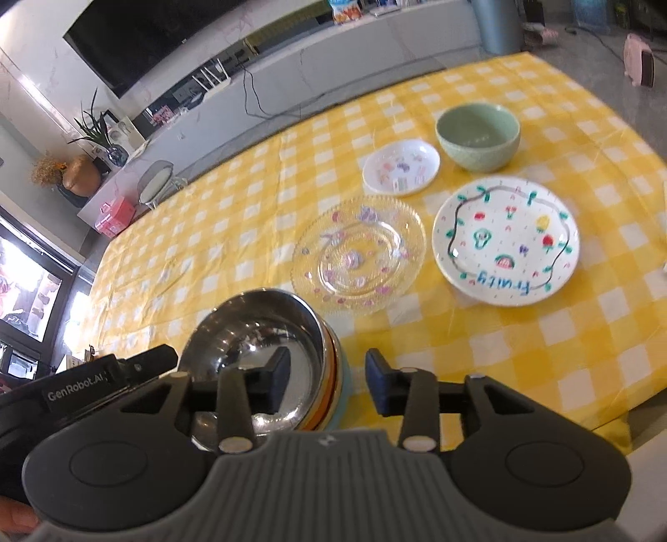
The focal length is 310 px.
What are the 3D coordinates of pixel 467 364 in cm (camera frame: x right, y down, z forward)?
(10.8, 6.5, 22.1)

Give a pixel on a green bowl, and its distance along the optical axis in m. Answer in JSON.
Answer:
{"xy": [477, 138], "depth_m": 0.310}

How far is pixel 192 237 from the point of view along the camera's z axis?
49.5 cm

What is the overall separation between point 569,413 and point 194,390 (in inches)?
9.49

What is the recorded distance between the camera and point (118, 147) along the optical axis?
1644 millimetres

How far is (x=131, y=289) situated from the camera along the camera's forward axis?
20.45 inches

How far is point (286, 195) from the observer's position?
431 millimetres

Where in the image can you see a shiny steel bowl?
[259,334]

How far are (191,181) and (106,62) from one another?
101.7 cm

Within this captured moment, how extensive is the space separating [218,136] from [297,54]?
0.660 metres

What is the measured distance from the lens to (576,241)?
0.209 meters

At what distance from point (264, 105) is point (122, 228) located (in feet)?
4.182

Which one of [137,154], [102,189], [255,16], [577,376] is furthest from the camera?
[102,189]

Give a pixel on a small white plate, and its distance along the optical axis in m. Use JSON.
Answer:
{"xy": [400, 167], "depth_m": 0.356}

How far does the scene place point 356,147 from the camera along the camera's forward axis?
16.47 inches

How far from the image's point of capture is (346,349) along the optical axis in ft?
0.900

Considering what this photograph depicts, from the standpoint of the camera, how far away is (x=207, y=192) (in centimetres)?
55.4

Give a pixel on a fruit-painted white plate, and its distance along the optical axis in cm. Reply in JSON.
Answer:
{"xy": [507, 242], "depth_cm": 24.8}

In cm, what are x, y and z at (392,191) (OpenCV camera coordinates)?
(7.2, -10.0, 33.8)

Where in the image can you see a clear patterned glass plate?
(359, 254)

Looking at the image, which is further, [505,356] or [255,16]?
[255,16]

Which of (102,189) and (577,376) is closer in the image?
(577,376)
